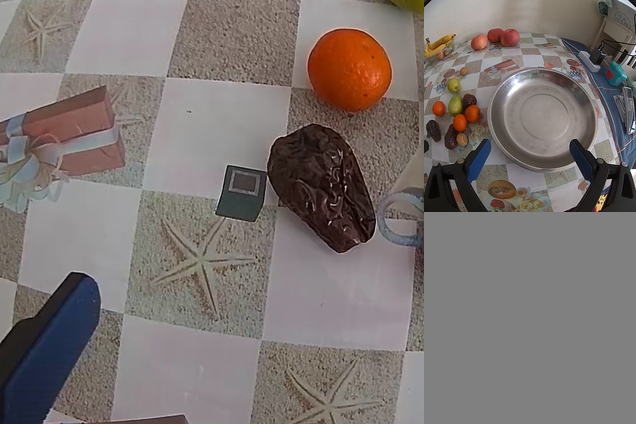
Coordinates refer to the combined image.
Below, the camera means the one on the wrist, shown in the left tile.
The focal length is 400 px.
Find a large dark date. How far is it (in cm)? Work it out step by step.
Position in the image: (320, 186)
Edge pixels: (295, 130), (349, 249)
Span in the image = √((349 − 295)² + (249 − 130)²) = 131 px
Real span ≈ 5.3 cm
Distance from the camera = focal length × real span / span in the image = 400 × 5.3 / 131 = 16.2 cm
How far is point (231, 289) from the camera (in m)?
0.169
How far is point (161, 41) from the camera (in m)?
0.208
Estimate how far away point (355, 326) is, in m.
0.161
